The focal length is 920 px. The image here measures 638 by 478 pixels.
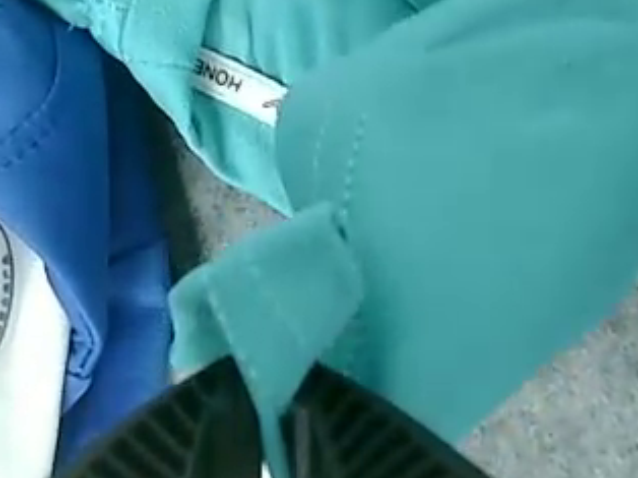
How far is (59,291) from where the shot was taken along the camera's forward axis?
0.605 ft

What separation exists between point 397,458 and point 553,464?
14.2cm

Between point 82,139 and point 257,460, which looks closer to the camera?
point 257,460

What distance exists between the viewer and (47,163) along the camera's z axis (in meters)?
0.177

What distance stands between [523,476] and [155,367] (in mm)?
98

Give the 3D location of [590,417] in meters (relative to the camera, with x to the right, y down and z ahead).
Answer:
(0.068, 0.045, 0.231)

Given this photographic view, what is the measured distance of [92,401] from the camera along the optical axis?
200 mm

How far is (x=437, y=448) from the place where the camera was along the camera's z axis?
0.106 meters

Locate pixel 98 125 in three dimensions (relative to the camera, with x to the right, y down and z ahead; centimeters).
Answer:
(-4.6, -2.4, 19.0)

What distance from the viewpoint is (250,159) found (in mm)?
202

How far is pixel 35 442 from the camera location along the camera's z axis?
18.8cm

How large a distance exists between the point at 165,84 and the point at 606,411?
13.4 centimetres

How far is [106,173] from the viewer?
0.638 feet

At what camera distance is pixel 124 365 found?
204mm

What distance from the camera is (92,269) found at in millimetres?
186

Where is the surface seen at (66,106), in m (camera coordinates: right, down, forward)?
(-0.050, -0.026, 0.181)

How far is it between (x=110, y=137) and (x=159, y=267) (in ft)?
0.105

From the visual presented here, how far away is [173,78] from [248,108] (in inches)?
0.68

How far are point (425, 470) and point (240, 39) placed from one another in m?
0.120
